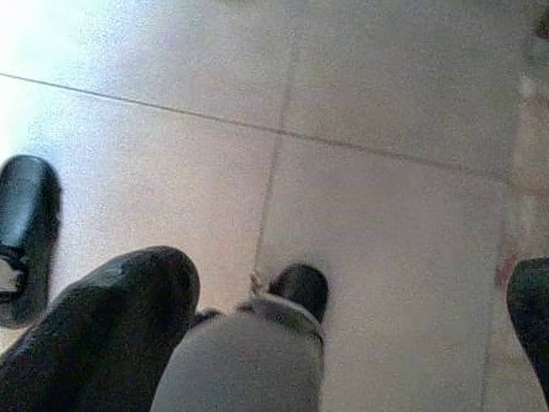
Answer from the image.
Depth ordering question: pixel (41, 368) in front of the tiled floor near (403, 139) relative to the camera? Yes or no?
yes
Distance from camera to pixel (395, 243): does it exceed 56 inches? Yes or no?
no
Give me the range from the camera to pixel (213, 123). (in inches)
About 24.3 inches from the camera.
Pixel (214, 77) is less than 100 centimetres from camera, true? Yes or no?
yes
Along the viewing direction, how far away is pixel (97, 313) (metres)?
Somewhere near 0.070 metres.
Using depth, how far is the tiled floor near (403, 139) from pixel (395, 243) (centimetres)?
Approximately 13.3 centimetres.
